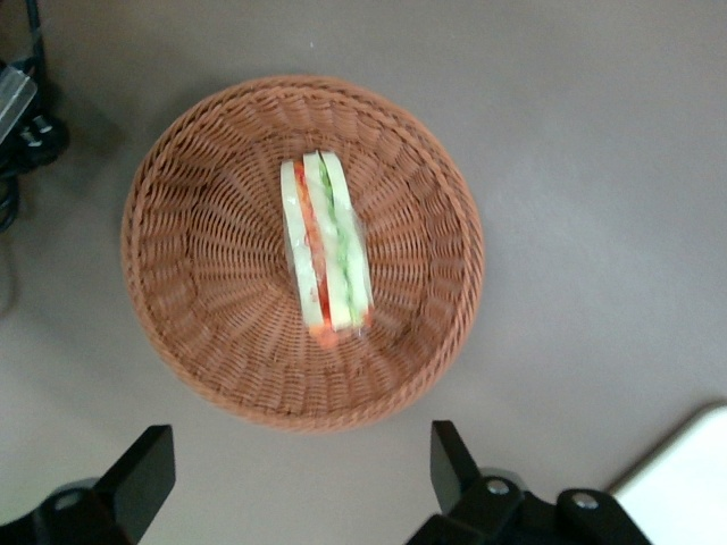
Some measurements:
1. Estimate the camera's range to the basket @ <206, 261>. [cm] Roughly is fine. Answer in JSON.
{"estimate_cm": 39}
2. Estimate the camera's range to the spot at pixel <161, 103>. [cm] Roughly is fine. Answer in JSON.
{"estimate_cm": 38}
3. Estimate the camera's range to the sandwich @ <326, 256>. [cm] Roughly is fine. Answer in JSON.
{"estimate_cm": 30}
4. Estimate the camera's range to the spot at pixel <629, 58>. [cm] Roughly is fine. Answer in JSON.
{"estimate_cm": 35}
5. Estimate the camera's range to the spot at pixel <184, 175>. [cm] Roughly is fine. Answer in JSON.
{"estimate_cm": 36}
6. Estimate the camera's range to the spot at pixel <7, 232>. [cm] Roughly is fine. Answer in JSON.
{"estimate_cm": 41}
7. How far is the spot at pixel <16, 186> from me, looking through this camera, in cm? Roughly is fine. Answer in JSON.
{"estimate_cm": 40}
